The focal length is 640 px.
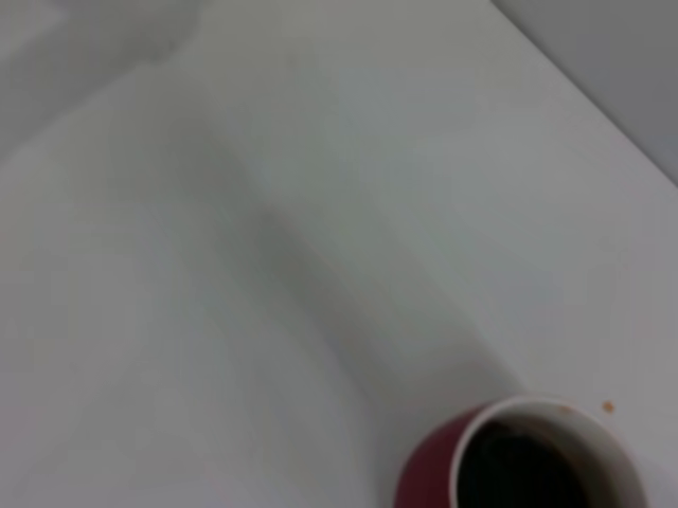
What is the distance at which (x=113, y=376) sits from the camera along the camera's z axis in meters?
0.317

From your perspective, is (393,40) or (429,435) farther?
(393,40)

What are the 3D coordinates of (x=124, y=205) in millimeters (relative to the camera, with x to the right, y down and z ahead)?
(-125, -28, 362)

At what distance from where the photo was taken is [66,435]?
0.301m

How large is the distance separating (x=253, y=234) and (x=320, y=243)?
3.9 cm

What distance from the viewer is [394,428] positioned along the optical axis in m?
0.326

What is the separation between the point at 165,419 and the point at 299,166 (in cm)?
16.8

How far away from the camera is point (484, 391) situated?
1.127 ft

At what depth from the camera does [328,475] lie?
31.0cm

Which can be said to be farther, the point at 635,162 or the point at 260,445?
the point at 635,162

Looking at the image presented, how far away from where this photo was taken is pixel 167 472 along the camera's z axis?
300 millimetres

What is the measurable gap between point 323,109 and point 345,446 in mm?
215

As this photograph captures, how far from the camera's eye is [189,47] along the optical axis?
42.5cm

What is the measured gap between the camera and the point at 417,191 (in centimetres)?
39.9

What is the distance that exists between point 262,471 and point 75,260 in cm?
14.8

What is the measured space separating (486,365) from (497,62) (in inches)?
9.05

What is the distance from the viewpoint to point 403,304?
0.360m

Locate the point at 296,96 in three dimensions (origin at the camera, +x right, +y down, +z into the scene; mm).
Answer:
(-33, -104, 419)

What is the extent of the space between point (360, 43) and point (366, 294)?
0.193 metres

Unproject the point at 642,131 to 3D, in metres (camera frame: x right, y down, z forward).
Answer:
(0.198, -0.083, 0.433)

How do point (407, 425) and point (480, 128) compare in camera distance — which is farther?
point (480, 128)
